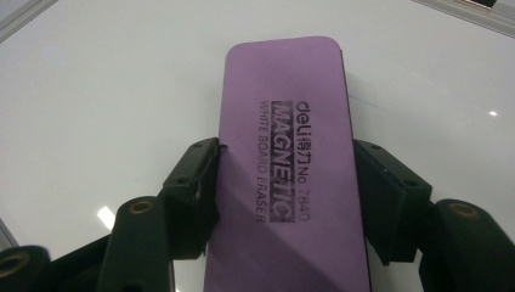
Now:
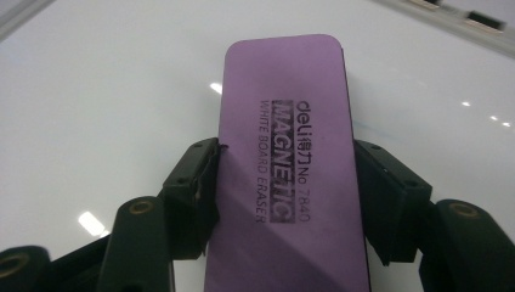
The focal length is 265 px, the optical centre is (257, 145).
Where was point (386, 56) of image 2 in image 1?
[379, 33]
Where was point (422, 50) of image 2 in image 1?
[414, 27]
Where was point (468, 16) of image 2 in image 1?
out of view
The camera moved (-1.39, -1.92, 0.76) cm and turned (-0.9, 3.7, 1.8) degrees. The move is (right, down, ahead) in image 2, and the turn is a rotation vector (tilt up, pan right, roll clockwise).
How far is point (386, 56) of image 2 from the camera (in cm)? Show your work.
Same point in image 1: (379, 33)
Lens distortion: small
With the camera's turn undone = (379, 33) rotated by (0.9, -3.7, -1.8) degrees = (356, 28)
Disparity in x = 356 - 386 = -30 px
Pixels from centre = 356 - 257 = 99 px
Depth = (focal length * move right - pixels from centre * move ahead) / disparity = (265 * (-1.39) - 99 * 0.76) / (-30) = (-368.35 - 75.24) / (-30) = -443.59 / (-30) = 14.8 cm
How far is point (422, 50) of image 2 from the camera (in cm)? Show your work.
Same point in image 1: (414, 27)
Lens distortion: small
With the camera's turn undone = (414, 27) rotated by (0.9, -3.7, -1.8) degrees = (389, 22)
Disparity in x = 389 - 422 = -33 px
Pixels from centre = 389 - 257 = 132 px
Depth = (focal length * move right - pixels from centre * move ahead) / disparity = (265 * (-1.39) - 132 * 0.76) / (-33) = (-368.35 - 100.32) / (-33) = -468.67 / (-33) = 14.2 cm
